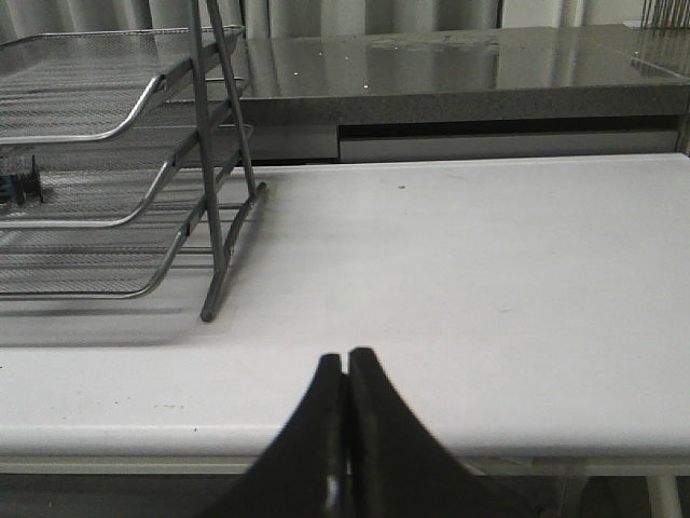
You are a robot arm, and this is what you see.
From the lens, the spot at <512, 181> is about 669 mm away.
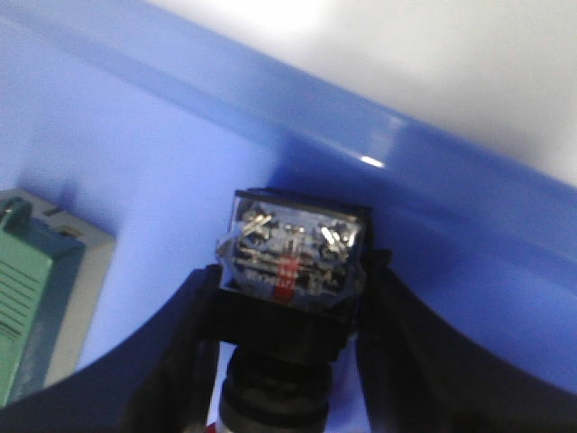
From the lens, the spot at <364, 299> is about 112 mm away.
